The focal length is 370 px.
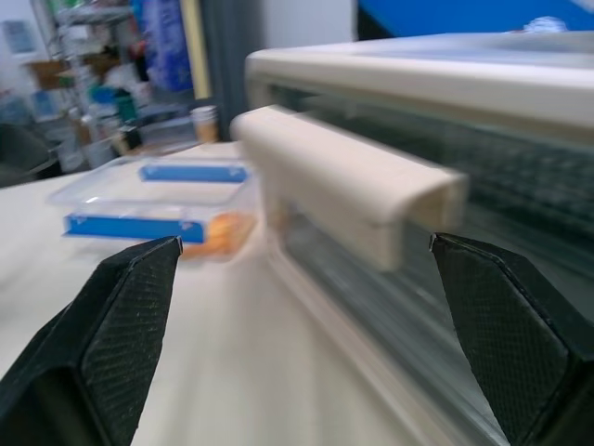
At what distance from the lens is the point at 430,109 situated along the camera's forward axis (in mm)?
137

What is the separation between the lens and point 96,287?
68 mm

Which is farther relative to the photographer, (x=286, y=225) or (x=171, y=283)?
(x=286, y=225)

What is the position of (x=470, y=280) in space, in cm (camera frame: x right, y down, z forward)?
(4.0, 1.3, 8.2)

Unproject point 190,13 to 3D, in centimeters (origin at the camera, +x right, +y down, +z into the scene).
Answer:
(-23.3, -48.2, 84.1)

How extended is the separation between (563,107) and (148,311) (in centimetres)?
11.4

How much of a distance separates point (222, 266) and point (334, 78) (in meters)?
0.245

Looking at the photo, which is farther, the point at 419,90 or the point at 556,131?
the point at 419,90

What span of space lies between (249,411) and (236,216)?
223mm

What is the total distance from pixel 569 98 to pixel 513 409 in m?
0.077

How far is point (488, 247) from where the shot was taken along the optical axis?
81mm

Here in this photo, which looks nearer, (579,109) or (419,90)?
(579,109)

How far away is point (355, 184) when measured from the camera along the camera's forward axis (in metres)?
0.117

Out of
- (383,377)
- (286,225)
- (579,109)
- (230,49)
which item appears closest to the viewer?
(579,109)

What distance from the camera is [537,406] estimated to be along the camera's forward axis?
0.061 meters

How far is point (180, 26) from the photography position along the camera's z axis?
2.895 ft

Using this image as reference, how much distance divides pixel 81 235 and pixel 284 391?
0.830 feet

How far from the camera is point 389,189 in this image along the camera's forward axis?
106mm

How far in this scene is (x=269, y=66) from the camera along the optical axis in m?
0.237

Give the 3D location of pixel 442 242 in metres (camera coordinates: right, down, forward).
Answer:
(0.041, 0.005, 0.100)

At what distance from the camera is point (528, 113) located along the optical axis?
10.3 centimetres

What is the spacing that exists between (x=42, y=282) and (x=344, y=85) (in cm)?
37.2

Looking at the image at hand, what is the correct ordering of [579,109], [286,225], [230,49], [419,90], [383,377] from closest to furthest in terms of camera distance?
[579,109]
[419,90]
[383,377]
[286,225]
[230,49]
